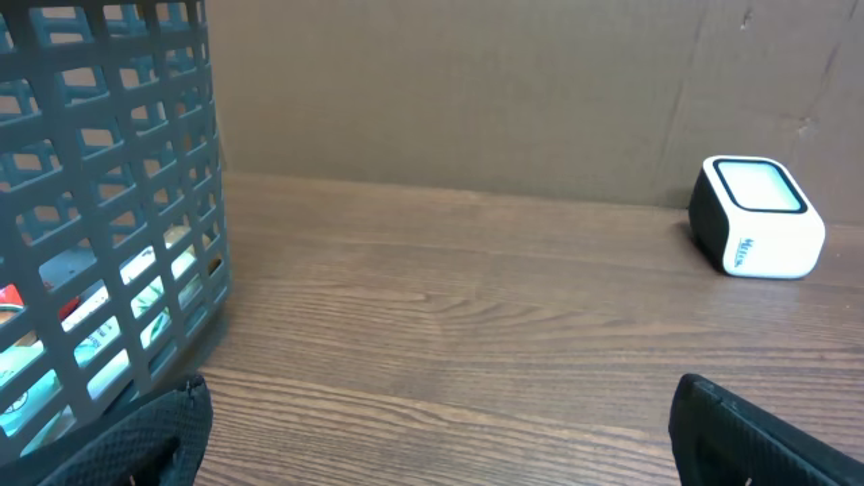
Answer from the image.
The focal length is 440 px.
Which direction along the image's vertical axis must the gripper shift to point at the basket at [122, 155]?
Up.
In the left-right direction, how far is the basket from the fingers?
Left: 14.9 centimetres.
How far in front of the tool tip does the basket sit along the tool axis, ignoring sideways offset?
13.5 centimetres.
